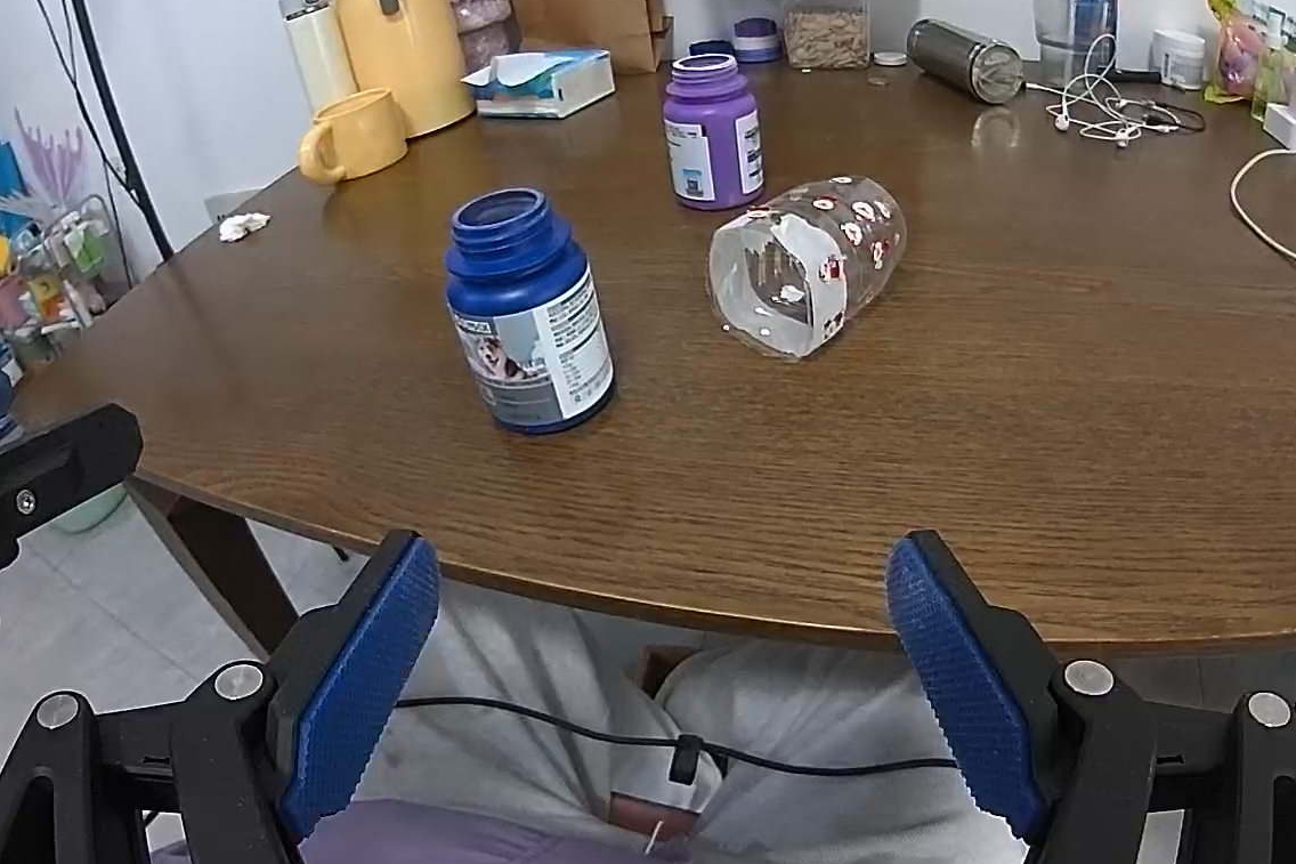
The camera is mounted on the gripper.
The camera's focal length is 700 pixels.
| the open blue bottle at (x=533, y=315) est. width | 0.061 meters |
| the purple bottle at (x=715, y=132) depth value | 0.438 meters |
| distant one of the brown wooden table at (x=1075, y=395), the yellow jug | the yellow jug |
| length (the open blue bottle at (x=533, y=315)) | 0.108 meters |
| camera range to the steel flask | 0.600 meters |
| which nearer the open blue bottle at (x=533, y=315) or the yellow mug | the open blue bottle |
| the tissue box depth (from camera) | 0.698 meters |
